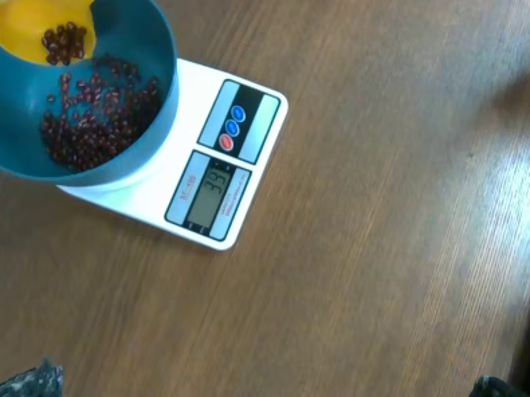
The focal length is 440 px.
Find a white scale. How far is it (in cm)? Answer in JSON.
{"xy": [188, 193], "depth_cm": 37.4}
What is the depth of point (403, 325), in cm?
36.0
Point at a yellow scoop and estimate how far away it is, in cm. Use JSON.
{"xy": [22, 19], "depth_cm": 28.9}
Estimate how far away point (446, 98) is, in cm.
40.0
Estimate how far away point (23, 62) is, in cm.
36.3
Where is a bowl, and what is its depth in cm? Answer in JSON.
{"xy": [4, 86], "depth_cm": 35.4}
